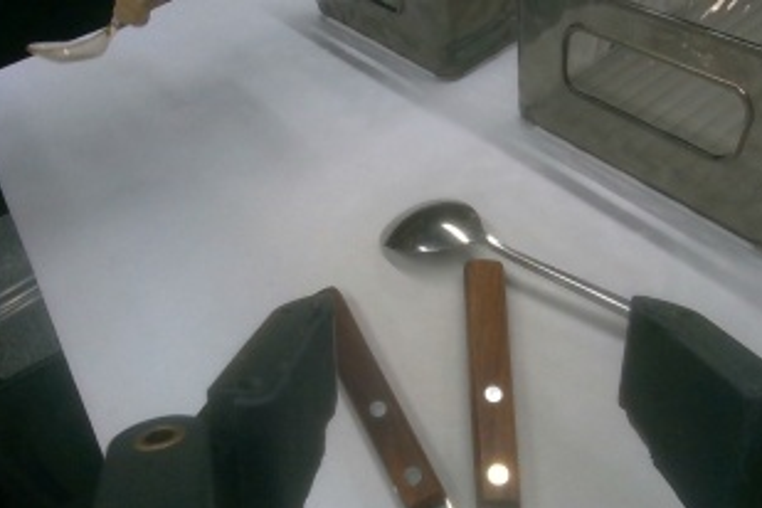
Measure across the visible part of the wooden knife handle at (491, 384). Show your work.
True size ≈ 1.3 cm
Endpoints: (471, 386), (510, 383)
Size in the image = √((510 - 471)² + (386 - 383)²) = 39 px
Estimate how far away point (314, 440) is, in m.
0.084
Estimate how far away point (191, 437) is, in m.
0.065
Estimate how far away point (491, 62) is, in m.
0.321
